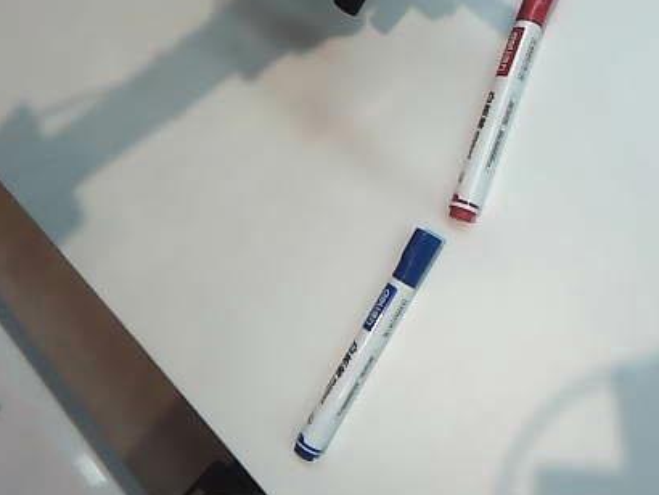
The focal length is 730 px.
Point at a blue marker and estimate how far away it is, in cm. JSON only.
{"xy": [421, 248], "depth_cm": 39.9}
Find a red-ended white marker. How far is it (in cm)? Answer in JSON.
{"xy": [518, 52], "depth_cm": 39.6}
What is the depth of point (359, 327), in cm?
41.9
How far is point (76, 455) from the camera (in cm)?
47.8
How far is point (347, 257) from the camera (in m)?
0.428
